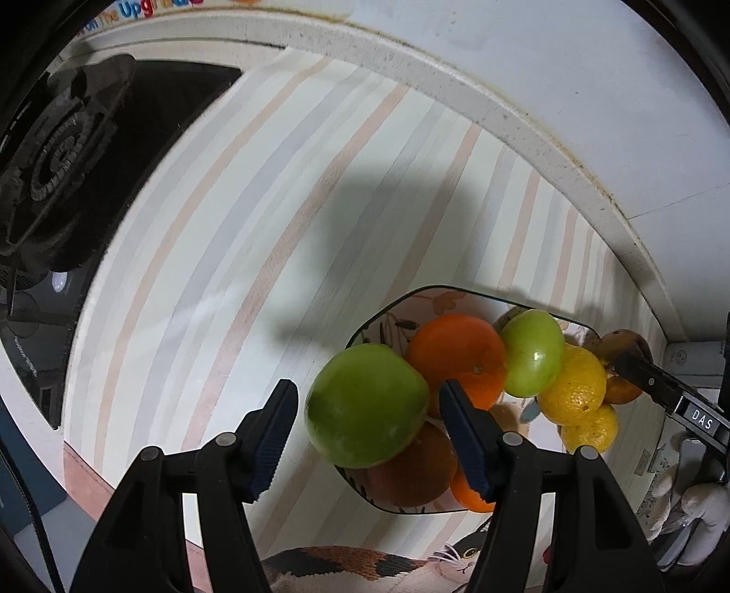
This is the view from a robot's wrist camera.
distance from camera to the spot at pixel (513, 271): 22 centimeters
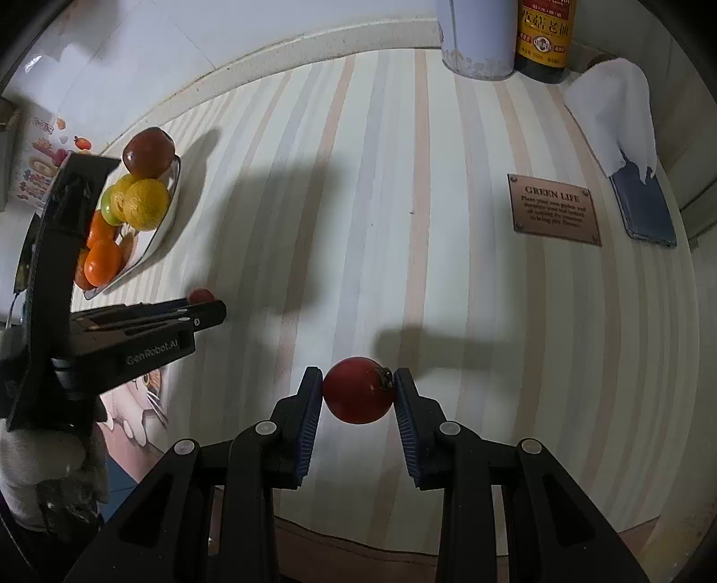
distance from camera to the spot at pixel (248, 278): 21 centimeters
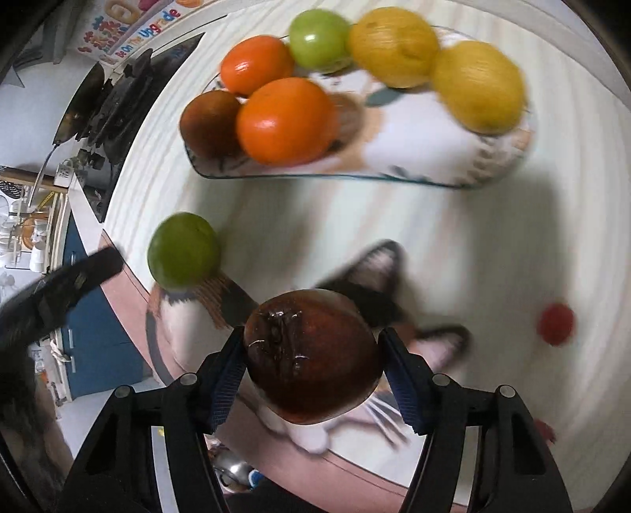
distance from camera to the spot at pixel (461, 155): 12 centimeters
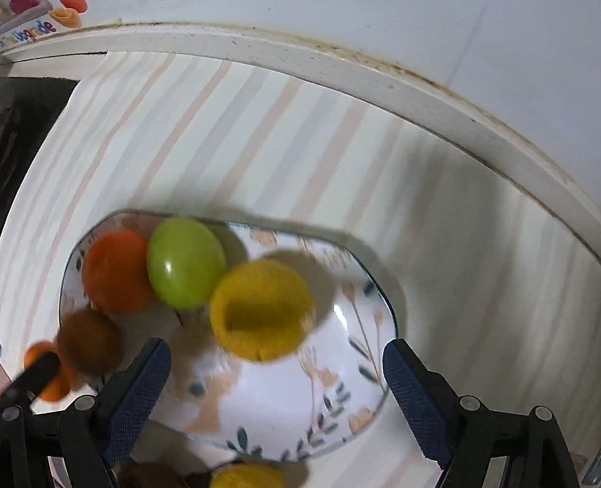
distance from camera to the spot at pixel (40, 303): 23 centimeters
